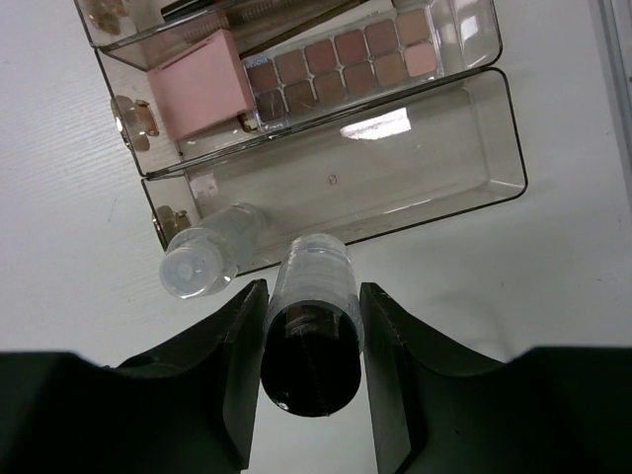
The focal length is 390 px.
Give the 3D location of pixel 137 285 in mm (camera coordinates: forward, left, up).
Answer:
(325, 147, -42)

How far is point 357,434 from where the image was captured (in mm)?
336

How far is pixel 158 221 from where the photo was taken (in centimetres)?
24.7

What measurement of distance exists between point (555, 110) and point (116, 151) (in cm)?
33.0

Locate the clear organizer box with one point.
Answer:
[494,127]

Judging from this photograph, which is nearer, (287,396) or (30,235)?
(287,396)

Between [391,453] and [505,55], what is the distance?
28.2cm

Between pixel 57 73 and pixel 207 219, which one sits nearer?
pixel 207 219

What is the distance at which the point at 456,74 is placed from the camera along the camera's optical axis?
21.9 cm

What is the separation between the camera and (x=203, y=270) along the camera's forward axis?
0.197 metres

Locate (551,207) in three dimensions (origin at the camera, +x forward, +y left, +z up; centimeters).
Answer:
(28.7, -17.8, 2.0)

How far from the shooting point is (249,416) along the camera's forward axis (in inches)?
4.16

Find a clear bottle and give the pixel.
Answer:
(311, 331)

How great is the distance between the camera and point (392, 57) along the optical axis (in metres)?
0.255

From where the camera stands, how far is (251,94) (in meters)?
0.260

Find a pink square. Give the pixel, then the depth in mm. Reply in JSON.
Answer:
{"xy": [202, 87], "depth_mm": 259}

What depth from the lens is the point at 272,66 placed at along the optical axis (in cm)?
26.0

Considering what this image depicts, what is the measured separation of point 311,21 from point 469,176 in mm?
156

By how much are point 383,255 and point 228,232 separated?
0.132 m

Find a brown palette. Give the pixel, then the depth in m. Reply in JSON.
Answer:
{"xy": [340, 61], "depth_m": 0.258}

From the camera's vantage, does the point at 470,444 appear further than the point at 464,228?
No
